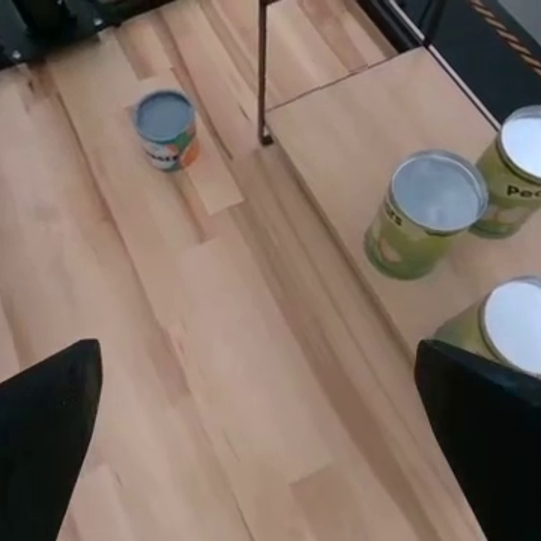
Input: Sorting the image centre and the silver-topped can @ (522,328) by x descending, which comes first, the object or the centre?
Output: the object
Input: Would lifting the silver-topped can @ (522,328) straight up in the picture leave it on the left side of the image?
Output: no
Input: Which has less clearance from the photo's bottom edge, the teal-and-pink can @ (166,125) or the silver-topped can @ (522,328)?
Output: the silver-topped can
Input: If you convert top-origin pixel y to y-up coordinates using y' = height - y, which has the smaller y', the silver-topped can @ (522,328) or the teal-and-pink can @ (166,125)?
Output: the silver-topped can
Input: Moving the teal-and-pink can @ (166,125) which way, right or left, would make it more off-centre in the picture?
Output: left
